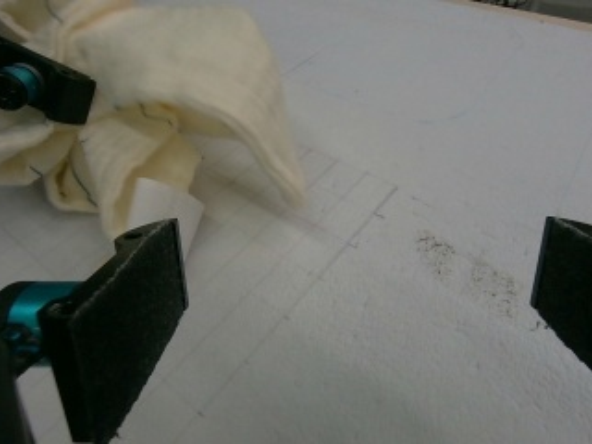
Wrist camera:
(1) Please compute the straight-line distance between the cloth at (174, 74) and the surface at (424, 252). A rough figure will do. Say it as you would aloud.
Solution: one hundred thirty-seven millimetres
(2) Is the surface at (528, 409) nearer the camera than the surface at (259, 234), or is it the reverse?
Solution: the surface at (528, 409)
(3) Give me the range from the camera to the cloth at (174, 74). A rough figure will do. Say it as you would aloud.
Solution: one hundred seventy-eight millimetres
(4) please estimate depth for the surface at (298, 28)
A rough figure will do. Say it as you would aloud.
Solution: three hundred sixty-three millimetres
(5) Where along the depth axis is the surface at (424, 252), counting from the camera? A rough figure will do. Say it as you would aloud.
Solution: one hundred eighty-three millimetres
